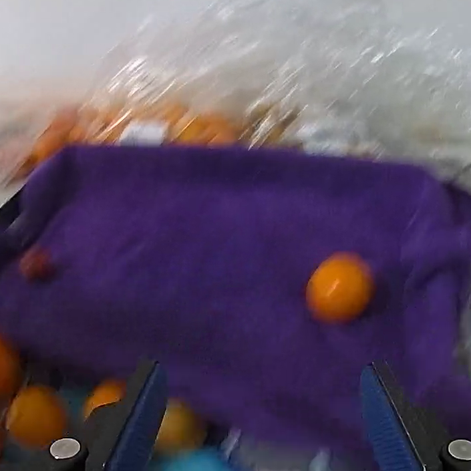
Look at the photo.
Can you estimate how wide the smaller orange near [341, 283] actually is?
=> around 1.5 in
Between the smaller orange near [341, 283] and the fuzzy purple towel near [186, 256], what's the distance?
=> around 4.4 in
